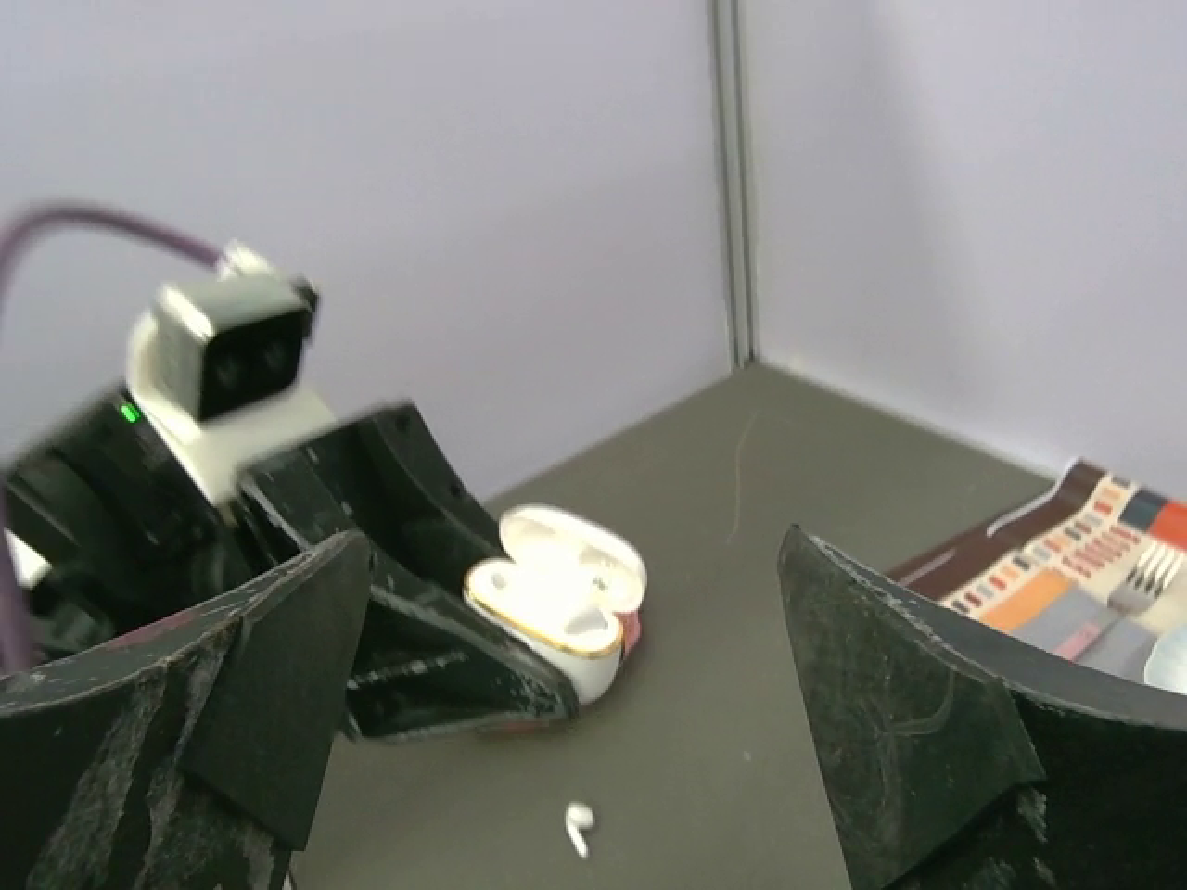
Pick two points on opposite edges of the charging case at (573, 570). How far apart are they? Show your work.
True size ≈ 4.2 cm
Opposite edges: (529, 645), (599, 527)
Size in pixels = sqrt((599 - 529)^2 + (645 - 527)^2) = 137 px
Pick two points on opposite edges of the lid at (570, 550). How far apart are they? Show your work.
True size ≈ 5.2 cm
Opposite edges: (502, 515), (644, 588)
Size in pixels = sqrt((644 - 502)^2 + (588 - 515)^2) = 160 px
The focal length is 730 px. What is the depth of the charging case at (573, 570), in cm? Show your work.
Distance = focal length * true size / size in pixels = 730 * 4.2 / 137 = 22.4 cm
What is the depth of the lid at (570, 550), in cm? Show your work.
Distance = focal length * true size / size in pixels = 730 * 5.2 / 160 = 23.7 cm
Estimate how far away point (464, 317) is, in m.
0.762
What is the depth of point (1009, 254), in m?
0.659
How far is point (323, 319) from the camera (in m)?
0.680
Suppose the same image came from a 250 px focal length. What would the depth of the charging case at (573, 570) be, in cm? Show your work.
Distance = focal length * true size / size in pixels = 250 * 4.2 / 137 = 7.7 cm
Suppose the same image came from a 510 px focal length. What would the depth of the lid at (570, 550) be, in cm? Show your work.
Distance = focal length * true size / size in pixels = 510 * 5.2 / 160 = 16.6 cm
